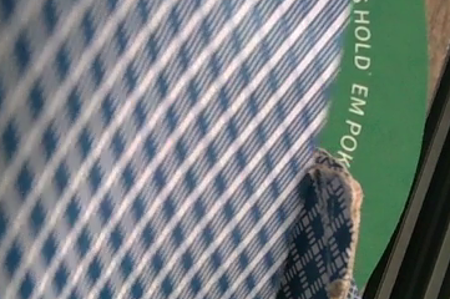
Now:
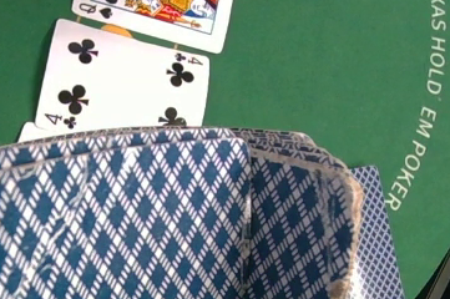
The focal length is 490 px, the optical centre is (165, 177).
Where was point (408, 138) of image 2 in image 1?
[341, 118]
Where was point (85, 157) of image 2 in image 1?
moved
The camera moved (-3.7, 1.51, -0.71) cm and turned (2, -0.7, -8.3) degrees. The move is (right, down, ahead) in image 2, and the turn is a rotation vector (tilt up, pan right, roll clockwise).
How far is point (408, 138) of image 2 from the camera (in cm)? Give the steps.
Same point in image 1: (341, 118)
Lens distortion: small
Corrected for the turn = (341, 118) rotated by (-2, 0.7, 8.3) degrees = (353, 161)
Parallax in x = 353 - 408 = -55 px
Pixels from centre = 353 - 165 = 188 px
Depth = (focal length * move right - pixels from centre * move ahead) / parallax = (490 * (-3.7) - 188 * (-0.71)) / (-55) = (-1813 - (-133.48)) / (-55) = -1679.52 / (-55) = 30.5 cm
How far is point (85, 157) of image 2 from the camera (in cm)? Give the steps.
Same point in image 1: it moved, so can't triangulate
Depth ≈ 5.4 cm
